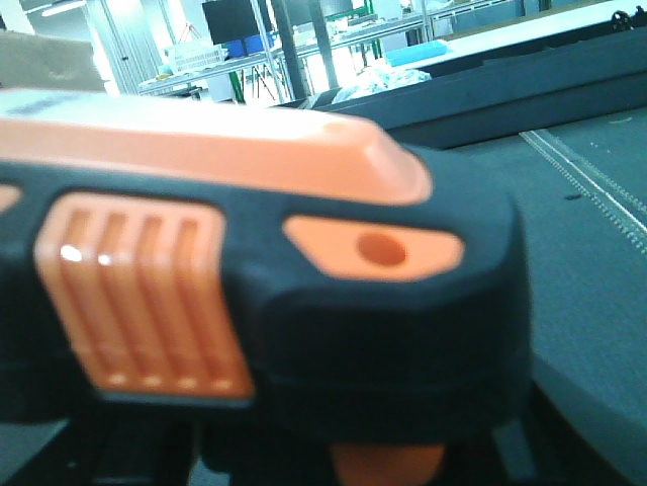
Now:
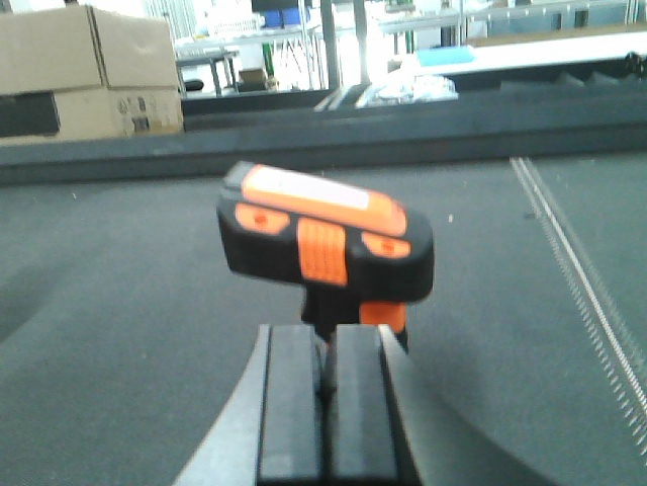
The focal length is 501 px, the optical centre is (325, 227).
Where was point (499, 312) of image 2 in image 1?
[582, 355]
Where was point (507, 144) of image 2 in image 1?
[513, 115]
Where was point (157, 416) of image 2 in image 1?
out of view
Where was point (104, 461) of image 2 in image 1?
out of view
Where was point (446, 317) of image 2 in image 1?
hidden
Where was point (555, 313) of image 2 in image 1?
out of view
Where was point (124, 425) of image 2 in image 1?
out of view
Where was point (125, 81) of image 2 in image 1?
hidden
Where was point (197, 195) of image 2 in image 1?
hidden
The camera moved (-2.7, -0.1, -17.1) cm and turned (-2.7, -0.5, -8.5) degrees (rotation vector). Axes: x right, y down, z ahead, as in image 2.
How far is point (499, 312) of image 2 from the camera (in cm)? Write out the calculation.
Match in image 1: (582, 355)
Lens distortion: small
With the camera's turn undone = (582, 355) rotated by (2.7, 0.5, 8.5) degrees = (564, 367)
Parallax in x = 564 - 499 = 65 px
Pixels from centre = 564 - 325 = 239 px
Depth = (focal length * move right - pixels from centre * move ahead) / parallax = (501 * (-2.7) - 239 * (-17.1)) / 65 = (-1352.7 - (-4086.9)) / 65 = 2734.2 / 65 = 42.1 cm
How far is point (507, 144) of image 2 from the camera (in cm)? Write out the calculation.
Match in image 1: (513, 115)
Lens distortion: small
With the camera's turn undone = (513, 115) rotated by (2.7, 0.5, 8.5) degrees = (536, 120)
Parallax in x = 536 - 507 = 29 px
Pixels from centre = 536 - 325 = 211 px
Depth = (focal length * move right - pixels from centre * move ahead) / parallax = (501 * (-2.7) - 211 * (-17.1)) / 29 = (-1352.7 - (-3608.1)) / 29 = 2255.4 / 29 = 77.8 cm
